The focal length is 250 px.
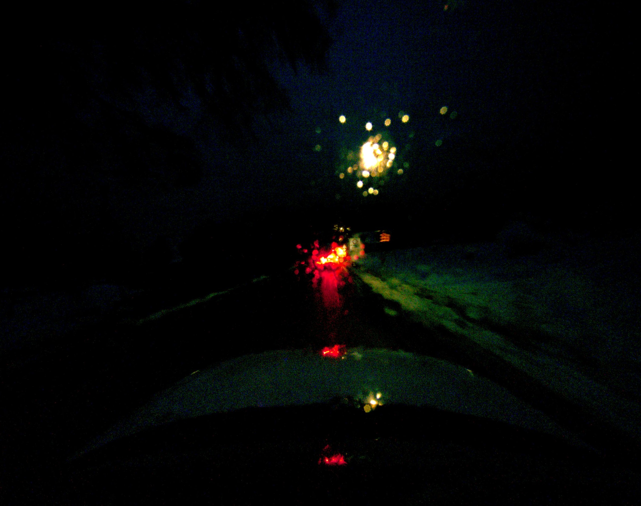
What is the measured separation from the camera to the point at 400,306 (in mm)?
7040

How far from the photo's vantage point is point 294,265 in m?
45.7

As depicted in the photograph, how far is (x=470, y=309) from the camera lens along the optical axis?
7.02 m

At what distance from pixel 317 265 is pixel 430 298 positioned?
61.7ft

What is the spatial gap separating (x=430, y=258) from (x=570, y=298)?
81.5 feet

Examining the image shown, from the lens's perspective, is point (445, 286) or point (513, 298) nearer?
point (513, 298)

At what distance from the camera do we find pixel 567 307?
6.74 meters

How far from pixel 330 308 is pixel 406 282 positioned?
25.0 ft

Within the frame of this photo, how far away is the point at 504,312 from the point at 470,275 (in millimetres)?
8341

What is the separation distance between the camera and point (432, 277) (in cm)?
1522

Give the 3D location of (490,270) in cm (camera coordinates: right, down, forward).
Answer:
(1086, 110, 1553)

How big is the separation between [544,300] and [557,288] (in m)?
1.97

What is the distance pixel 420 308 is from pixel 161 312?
9005 mm

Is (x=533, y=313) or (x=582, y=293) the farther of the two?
(x=582, y=293)

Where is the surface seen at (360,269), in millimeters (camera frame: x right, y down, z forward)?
(3823, 1522, 23507)

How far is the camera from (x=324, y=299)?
8748 millimetres

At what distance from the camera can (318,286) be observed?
40.4ft

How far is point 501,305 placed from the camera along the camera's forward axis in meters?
7.52

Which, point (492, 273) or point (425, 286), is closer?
point (425, 286)

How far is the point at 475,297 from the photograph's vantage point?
29.8 feet

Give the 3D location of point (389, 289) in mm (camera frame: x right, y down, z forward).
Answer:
(2923, 1503, 10372)

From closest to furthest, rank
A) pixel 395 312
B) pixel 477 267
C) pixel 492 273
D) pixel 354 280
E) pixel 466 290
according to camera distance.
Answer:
pixel 395 312 → pixel 466 290 → pixel 492 273 → pixel 477 267 → pixel 354 280

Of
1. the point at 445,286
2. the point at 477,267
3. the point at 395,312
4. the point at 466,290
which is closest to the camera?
the point at 395,312
